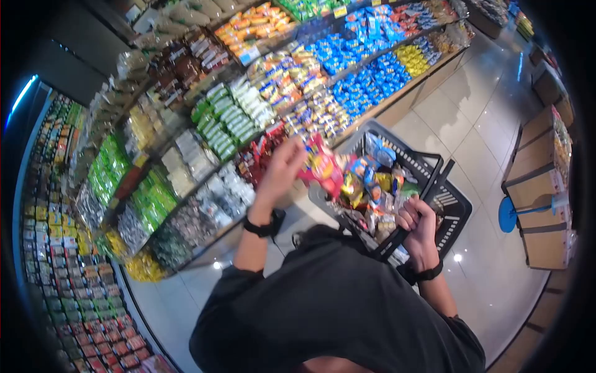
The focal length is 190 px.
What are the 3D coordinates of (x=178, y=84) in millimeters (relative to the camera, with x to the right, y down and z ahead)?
(-395, -355, 510)

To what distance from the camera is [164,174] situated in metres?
0.784

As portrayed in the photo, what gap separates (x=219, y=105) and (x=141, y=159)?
1.323 ft

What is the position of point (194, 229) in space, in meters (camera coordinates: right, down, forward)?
(-0.564, 0.243, 0.984)

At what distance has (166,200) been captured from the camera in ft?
2.546

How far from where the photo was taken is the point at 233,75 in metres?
0.678

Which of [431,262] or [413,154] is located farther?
[413,154]

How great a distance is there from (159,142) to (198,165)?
22.4cm

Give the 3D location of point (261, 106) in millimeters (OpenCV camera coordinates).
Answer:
(-122, -316, 702)

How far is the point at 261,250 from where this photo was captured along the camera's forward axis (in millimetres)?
419

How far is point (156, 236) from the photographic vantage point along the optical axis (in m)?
1.009

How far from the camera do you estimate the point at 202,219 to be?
101.4 centimetres

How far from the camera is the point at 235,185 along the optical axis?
94.0 centimetres

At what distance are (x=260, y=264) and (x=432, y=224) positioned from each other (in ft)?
1.273

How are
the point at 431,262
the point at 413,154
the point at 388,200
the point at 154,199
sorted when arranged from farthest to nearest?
the point at 154,199, the point at 388,200, the point at 413,154, the point at 431,262

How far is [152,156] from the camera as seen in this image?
73.9 centimetres

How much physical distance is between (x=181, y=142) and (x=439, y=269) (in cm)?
105.2

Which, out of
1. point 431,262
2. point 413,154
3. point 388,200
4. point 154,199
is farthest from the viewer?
point 154,199

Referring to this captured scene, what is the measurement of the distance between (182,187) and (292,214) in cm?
97.7

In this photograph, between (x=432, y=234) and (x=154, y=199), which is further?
(x=154, y=199)

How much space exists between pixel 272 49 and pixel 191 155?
1.963 feet

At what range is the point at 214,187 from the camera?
3.093 feet
